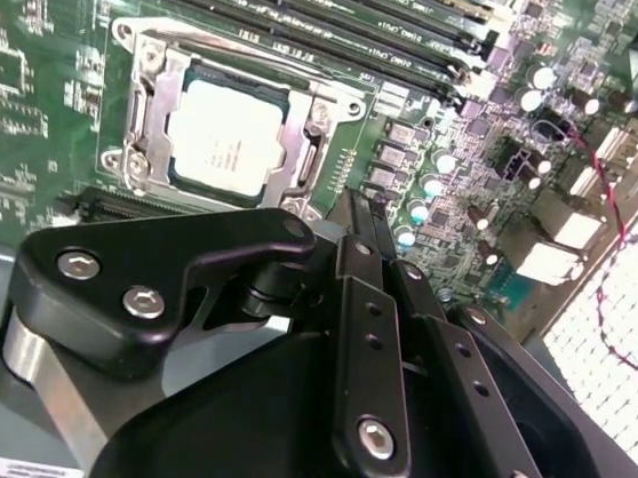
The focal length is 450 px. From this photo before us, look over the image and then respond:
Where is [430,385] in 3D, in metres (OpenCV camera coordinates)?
(0.022, 0.029, 0.087)

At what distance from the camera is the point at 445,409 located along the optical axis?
0.260 feet

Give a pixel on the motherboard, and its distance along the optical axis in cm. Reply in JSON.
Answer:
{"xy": [28, 72], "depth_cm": 18.2}

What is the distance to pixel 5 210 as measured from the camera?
215mm

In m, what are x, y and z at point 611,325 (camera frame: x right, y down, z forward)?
(0.115, 0.034, 0.175)

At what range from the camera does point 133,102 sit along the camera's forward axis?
0.601ft

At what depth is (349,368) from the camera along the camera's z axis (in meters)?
0.072

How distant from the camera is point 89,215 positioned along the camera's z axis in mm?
208

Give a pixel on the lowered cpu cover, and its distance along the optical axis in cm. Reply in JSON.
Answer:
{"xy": [143, 118], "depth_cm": 18.6}

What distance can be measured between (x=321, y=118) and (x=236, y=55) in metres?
0.041

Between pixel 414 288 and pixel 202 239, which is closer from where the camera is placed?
pixel 202 239

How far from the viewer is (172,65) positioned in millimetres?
175

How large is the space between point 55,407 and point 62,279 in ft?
0.068

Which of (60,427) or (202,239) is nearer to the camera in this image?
(60,427)

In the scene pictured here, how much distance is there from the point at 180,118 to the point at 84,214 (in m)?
0.065

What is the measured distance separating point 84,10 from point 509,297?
23.1 centimetres

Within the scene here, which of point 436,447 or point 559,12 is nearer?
point 436,447

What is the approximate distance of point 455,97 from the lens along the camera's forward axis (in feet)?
0.572

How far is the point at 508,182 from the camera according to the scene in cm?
20.8
